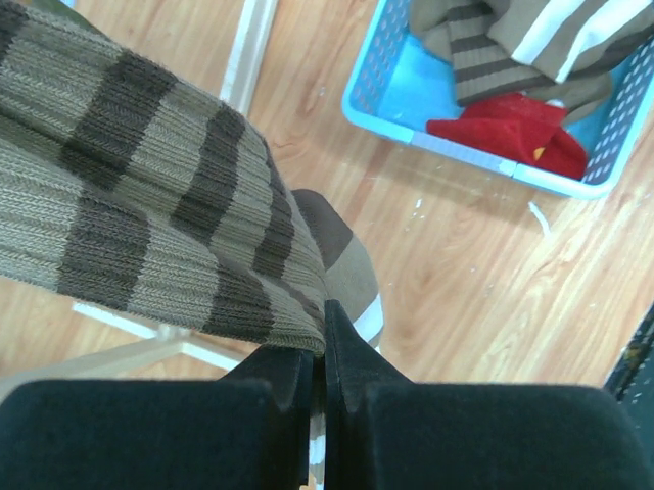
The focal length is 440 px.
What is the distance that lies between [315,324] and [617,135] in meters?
0.319

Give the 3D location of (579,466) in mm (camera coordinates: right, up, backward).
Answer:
(18, -15, -30)

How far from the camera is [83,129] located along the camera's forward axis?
7.7 centimetres

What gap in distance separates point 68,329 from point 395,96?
45.3cm

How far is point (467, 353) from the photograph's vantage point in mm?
399

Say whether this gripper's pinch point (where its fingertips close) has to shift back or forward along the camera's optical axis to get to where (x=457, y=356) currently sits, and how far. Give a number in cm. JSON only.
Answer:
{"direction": "forward", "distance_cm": 25.3}

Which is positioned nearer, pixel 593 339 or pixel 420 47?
pixel 593 339

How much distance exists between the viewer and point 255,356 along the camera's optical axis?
92 mm

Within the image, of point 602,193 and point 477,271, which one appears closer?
point 602,193

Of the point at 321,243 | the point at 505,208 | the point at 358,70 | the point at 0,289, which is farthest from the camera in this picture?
the point at 0,289

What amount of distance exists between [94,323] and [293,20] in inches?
15.94

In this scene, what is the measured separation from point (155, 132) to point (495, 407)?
0.077 metres

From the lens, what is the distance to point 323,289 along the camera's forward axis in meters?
0.137

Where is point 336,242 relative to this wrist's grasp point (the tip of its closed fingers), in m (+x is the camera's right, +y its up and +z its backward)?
(0.005, 0.021, -0.015)

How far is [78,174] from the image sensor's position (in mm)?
80

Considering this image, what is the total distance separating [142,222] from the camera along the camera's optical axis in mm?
72

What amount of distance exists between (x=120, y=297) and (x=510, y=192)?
38.5 cm

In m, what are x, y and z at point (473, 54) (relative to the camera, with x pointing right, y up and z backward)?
(0.124, 0.161, -0.373)

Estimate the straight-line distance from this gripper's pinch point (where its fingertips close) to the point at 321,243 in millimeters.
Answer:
23

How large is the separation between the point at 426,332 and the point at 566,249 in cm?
14.2

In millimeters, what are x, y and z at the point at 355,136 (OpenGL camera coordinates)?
(28, 108, -439)

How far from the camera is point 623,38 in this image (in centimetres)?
32.6

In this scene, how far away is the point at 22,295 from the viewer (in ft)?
1.763

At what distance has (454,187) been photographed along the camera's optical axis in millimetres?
411

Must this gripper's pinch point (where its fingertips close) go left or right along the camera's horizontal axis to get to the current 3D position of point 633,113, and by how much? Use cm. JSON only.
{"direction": "right", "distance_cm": 21.5}

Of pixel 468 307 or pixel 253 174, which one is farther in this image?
pixel 468 307

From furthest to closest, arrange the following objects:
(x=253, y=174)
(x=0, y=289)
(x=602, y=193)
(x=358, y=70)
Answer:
1. (x=0, y=289)
2. (x=358, y=70)
3. (x=602, y=193)
4. (x=253, y=174)
